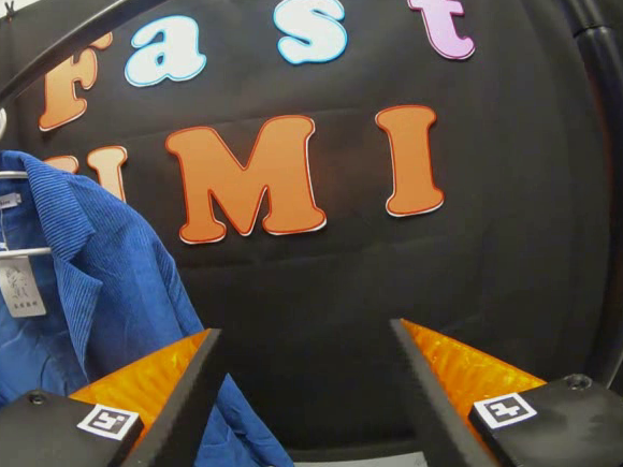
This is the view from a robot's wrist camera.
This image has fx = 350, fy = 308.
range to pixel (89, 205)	11.9 inches
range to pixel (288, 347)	35.8 inches
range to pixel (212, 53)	29.9 inches
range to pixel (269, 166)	31.7 inches
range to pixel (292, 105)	31.1 inches
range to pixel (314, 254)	33.4 inches
